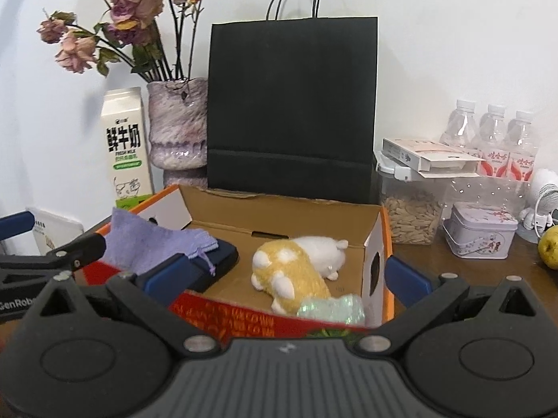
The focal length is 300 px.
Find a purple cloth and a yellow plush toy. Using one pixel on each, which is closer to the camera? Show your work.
Purple cloth: at (137, 245), depth ~ 32.3 cm
Yellow plush toy: at (284, 272), depth ~ 28.7 cm
Compare the depths: 28.7 < 32.3
Answer: yellow plush toy
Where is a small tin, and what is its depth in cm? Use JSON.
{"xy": [478, 232], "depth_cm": 36.6}
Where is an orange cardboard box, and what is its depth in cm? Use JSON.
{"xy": [231, 310], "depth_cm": 21.7}
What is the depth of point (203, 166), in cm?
48.3
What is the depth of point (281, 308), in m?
0.265
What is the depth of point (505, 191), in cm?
41.3
